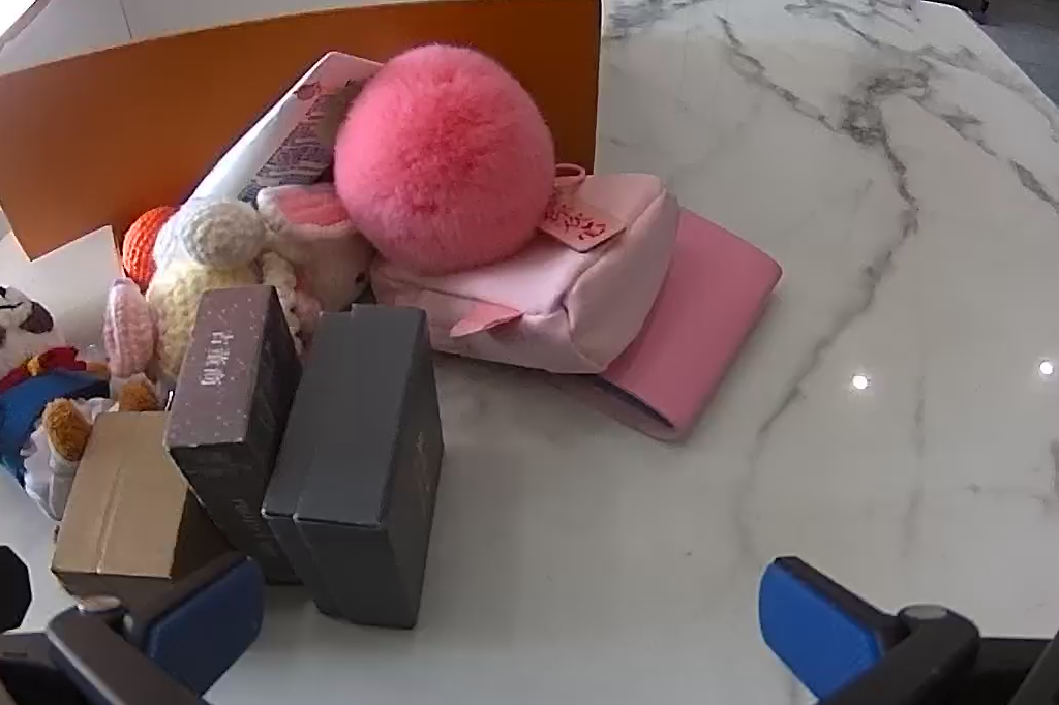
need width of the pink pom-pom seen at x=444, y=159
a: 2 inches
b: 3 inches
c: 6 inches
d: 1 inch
b
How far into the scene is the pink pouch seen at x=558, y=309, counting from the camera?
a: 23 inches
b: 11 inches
b
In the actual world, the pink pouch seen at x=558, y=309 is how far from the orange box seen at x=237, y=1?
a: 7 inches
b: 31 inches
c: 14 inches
c
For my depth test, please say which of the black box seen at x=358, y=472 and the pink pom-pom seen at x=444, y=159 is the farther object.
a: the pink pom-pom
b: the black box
a
